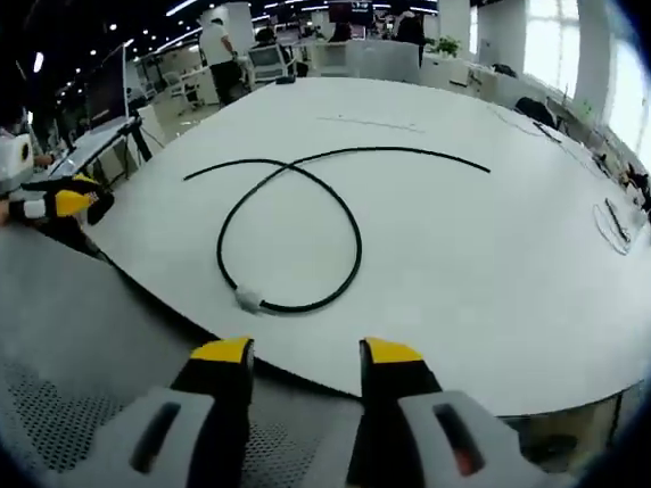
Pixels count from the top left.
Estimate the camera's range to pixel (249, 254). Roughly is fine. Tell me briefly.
Pixel (249, 254) sits about 0.31 metres away.
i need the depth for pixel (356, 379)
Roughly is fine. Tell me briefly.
About 0.20 metres from the camera.
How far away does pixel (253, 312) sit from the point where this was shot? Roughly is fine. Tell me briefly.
It's roughly 0.25 metres from the lens.
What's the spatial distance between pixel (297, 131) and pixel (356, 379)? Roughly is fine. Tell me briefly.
Estimated: 0.55 metres.
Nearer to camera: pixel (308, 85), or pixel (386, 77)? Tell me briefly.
That's pixel (308, 85).
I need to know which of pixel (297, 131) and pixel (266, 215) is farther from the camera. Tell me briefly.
That's pixel (297, 131).
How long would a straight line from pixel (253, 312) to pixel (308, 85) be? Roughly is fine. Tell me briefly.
It's about 1.02 metres.
